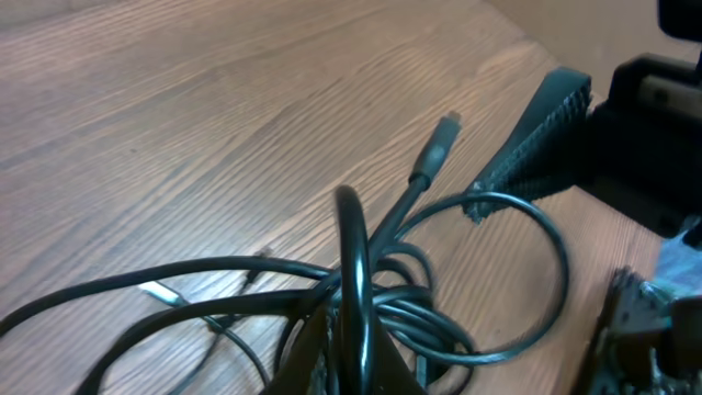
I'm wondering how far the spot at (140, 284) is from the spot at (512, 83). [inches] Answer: 26.7
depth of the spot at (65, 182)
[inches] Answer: 13.4
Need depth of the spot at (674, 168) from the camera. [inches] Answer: 6.0
